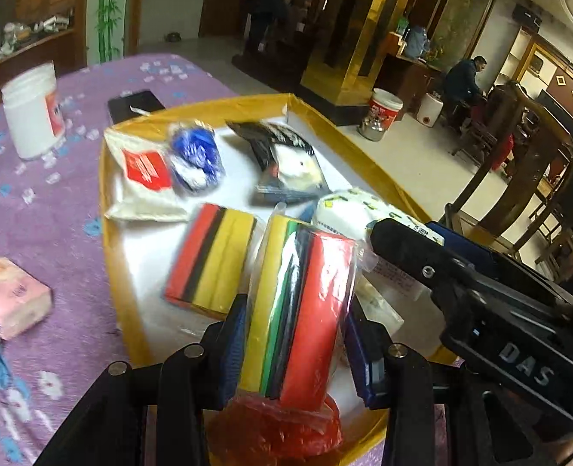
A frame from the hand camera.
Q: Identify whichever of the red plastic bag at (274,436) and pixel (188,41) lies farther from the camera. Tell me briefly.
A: As for the red plastic bag at (274,436) and pixel (188,41), the farther away is pixel (188,41).
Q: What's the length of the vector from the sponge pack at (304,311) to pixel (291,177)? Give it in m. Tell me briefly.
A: Going straight from the sponge pack at (304,311) to pixel (291,177) covers 0.138 m.
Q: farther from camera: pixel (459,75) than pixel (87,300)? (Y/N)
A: Y
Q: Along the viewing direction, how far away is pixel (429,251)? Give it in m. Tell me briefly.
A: In this image, the depth of pixel (429,251) is roughly 0.091 m.
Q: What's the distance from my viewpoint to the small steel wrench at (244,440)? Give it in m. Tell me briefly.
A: There isn't a small steel wrench in this view.
